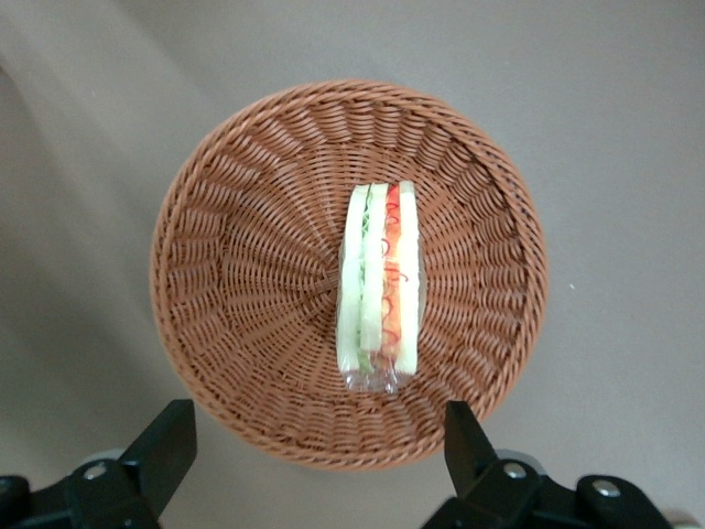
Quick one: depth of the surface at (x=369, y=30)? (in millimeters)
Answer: 341
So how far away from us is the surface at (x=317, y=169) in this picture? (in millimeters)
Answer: 343
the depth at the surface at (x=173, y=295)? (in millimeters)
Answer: 324
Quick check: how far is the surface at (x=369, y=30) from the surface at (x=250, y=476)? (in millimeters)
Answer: 405
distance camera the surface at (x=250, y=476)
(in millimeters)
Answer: 398
